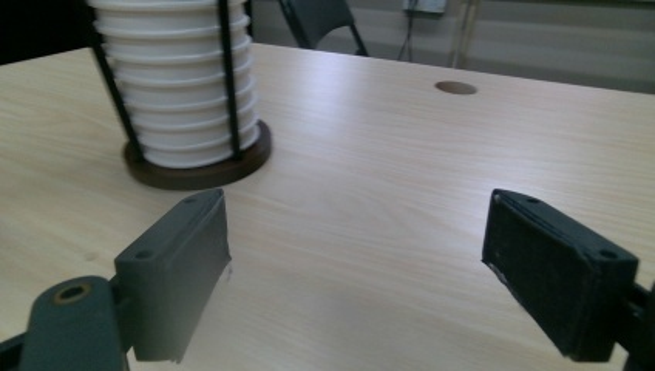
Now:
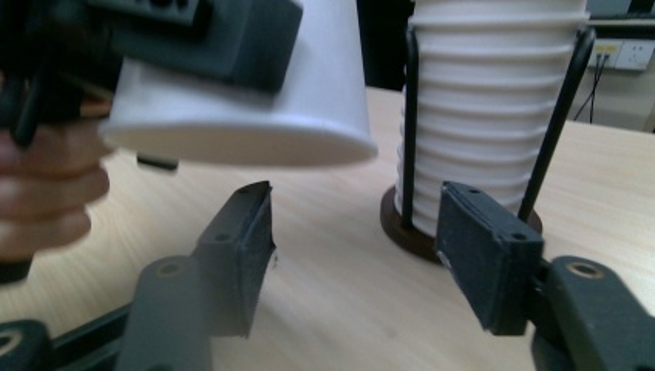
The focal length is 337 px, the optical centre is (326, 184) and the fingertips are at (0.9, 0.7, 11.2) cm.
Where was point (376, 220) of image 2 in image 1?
[118, 162]
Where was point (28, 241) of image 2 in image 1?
out of view
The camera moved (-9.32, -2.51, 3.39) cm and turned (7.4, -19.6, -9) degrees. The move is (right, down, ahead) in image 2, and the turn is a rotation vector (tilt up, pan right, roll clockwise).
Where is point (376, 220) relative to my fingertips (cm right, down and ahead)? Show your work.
In image 1: (118, 162)
Lens distortion: small
With the camera's turn undone = (118, 162) rotated by (-7.4, 19.6, 9) degrees = (256, 186)
Disparity in x = 256 - 376 = -120 px
Pixels from centre = 256 - 326 = -70 px
Depth = (focal length * move right - pixels from centre * move ahead) / disparity = (337 * (-9.32) - (-70) * 3.39) / (-120) = (-3140.84 - (-237.3)) / (-120) = -2903.54 / (-120) = 24.2 cm
Right of the camera = (x - centre x) * depth / focal length = (376 - 326) * 24.2 / 337 = 3.6 cm
Down from the camera = (y - centre y) * depth / focal length = (220 - 184) * 24.2 / 337 = 2.6 cm
From the fingertips = (right, down, depth) - fingertips = (3.6, 2.6, 24.2) - (0.9, 0.7, 11.2) = (2.7, 1.9, 13.0) cm
Would the fingertips close on that exact spot? no
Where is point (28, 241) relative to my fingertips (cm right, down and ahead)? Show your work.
In image 1: out of view, so can't triangulate
Estimated depth ~ 12.2 cm
Right of the camera = (x - centre x) * depth / focal length = (28 - 326) * 12.2 / 337 = -10.8 cm
Down from the camera = (y - centre y) * depth / focal length = (241 - 184) * 12.2 / 337 = 2.1 cm
From the fingertips = (right, down, depth) - fingertips = (-10.8, 2.1, 12.2) - (0.9, 0.7, 11.2) = (-11.7, 1.4, 1.0) cm
Would the fingertips close on that exact spot? no
